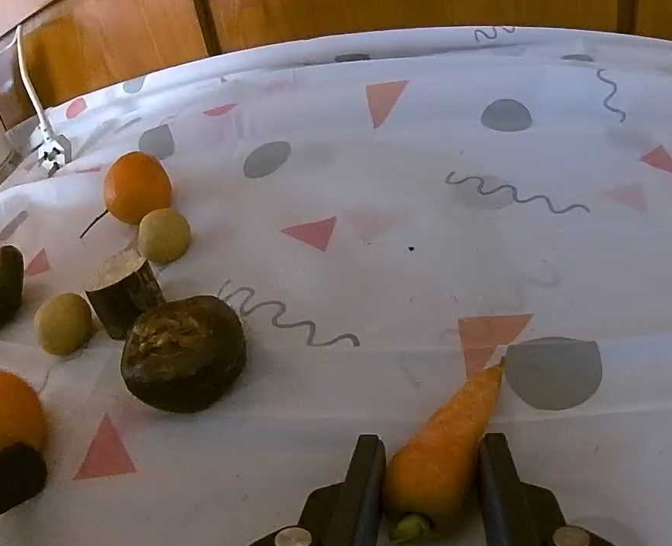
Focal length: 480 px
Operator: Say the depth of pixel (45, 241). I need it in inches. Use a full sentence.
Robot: The range from the camera to pixel (45, 241) is 10.7 in.
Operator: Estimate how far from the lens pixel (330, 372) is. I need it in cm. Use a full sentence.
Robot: Measured from the camera, pixel (330, 372) is 14.9 cm away.
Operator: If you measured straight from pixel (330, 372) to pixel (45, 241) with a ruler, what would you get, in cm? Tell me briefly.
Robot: Straight-line distance, pixel (330, 372) to pixel (45, 241): 23.6 cm.
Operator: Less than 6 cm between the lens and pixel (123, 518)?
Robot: No
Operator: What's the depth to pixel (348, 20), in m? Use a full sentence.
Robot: Pixel (348, 20) sits 0.390 m from the camera.
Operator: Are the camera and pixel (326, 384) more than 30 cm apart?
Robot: No
